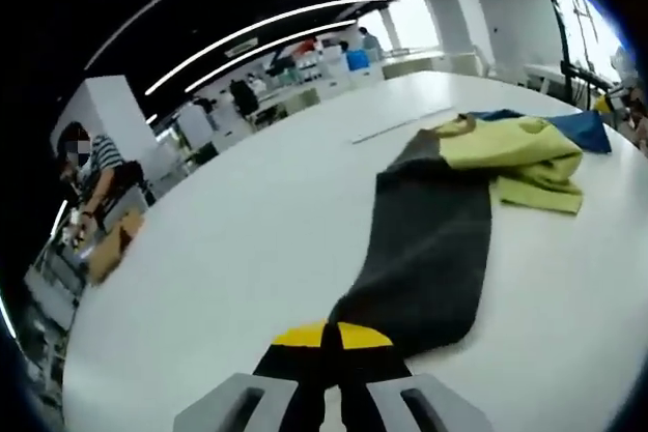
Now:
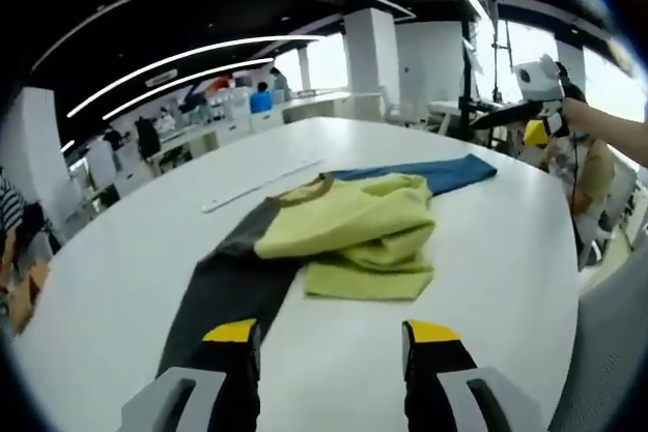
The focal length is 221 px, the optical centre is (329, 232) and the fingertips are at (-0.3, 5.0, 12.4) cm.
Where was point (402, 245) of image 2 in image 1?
[566, 166]
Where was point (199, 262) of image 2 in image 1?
[382, 174]
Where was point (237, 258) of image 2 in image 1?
[423, 172]
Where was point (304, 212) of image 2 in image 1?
[464, 142]
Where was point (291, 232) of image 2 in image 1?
[475, 150]
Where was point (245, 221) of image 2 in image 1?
[409, 147]
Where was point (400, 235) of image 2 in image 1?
[563, 159]
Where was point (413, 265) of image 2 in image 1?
[568, 188]
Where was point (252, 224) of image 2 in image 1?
[418, 149]
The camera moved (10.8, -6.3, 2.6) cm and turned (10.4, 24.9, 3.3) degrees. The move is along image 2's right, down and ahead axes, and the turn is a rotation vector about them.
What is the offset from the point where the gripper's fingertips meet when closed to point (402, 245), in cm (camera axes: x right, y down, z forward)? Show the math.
Match in image 1: (566, 166)
Lens distortion: too large to triangulate
Depth by eye ≈ 20.7 cm
Right of the camera ≈ 7.2 cm
Down from the camera ≈ 1.3 cm
From the fingertips = (right, down, depth) − fingertips = (7.2, 1.3, 20.7) − (-0.3, 5.0, 12.4) = (7.5, -3.7, 8.3) cm
Between the fingers? no
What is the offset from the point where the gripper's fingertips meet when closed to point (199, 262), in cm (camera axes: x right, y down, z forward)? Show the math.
Match in image 1: (382, 174)
Lens distortion: too large to triangulate
Depth by eye ≈ 26.0 cm
Right of the camera ≈ -17.6 cm
Down from the camera ≈ 4.2 cm
From the fingertips = (right, down, depth) − fingertips = (-17.6, 4.2, 26.0) − (-0.3, 5.0, 12.4) = (-17.3, -0.8, 13.6) cm
Between the fingers? no
